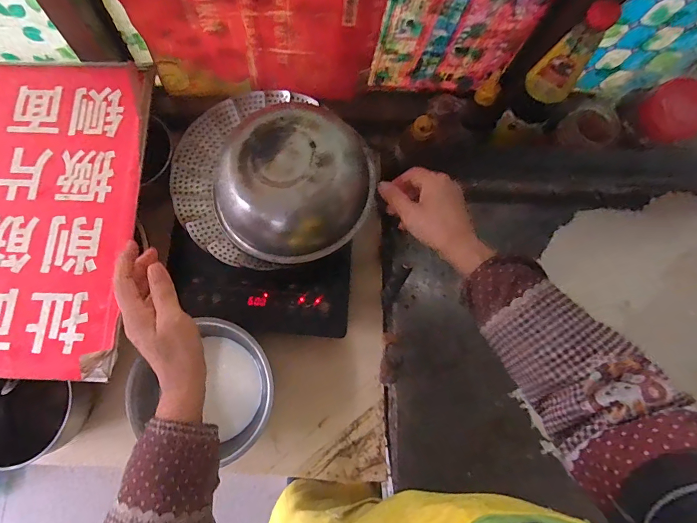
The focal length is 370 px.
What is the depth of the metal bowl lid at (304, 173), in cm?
47.2
